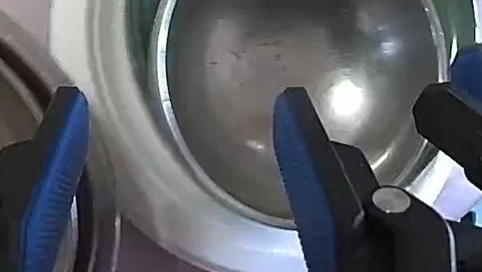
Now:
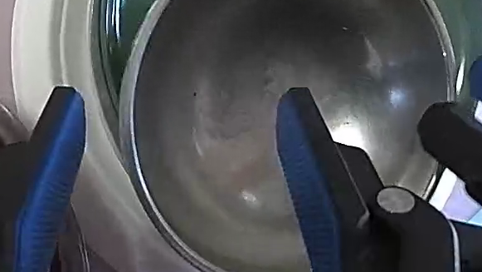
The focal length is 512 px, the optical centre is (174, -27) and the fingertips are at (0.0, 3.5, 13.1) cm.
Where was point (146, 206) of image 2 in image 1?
[175, 153]
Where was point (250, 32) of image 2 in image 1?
[262, 3]
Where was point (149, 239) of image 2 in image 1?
[171, 195]
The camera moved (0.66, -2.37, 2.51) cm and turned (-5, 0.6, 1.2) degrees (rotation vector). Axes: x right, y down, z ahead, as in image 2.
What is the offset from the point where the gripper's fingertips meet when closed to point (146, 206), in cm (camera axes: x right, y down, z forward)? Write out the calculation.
Same point in image 1: (175, 153)
Lens distortion: too large to triangulate
Depth ≈ 12.5 cm
Right of the camera ≈ -0.7 cm
Down from the camera ≈ 6.1 cm
From the fingertips = (right, down, depth) - fingertips = (-0.7, 6.1, 12.5) - (0.0, 3.5, 13.1) = (-0.7, 2.6, -0.6) cm
Between the fingers? no
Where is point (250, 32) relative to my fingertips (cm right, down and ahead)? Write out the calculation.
Same point in image 1: (262, 3)
Lens distortion: small
Corrected for the turn = (262, 3) rotated by (5, -0.6, -1.2) degrees = (257, -44)
Disparity in y = -44 - 32 = -76 px
Pixels from centre = -44 - (-27) = -17 px
Depth = (focal length * move down - pixels from centre * move ahead) / disparity = (512 * (-2.37) - (-17) * 2.51) / (-76) = (-1213.44 - (-42.67)) / (-76) = -1170.77 / (-76) = 15.4 cm
Right of the camera = (x - centre x) * depth / focal length = (250 - 174) * 15.4 / 512 = 2.3 cm
Down from the camera = (y - centre y) * depth / focal length = (32 - (-27)) * 15.4 / 512 = 1.8 cm
From the fingertips = (right, down, depth) - fingertips = (2.3, 1.8, 15.4) - (0.0, 3.5, 13.1) = (2.3, -1.7, 2.3) cm
Between the fingers? no
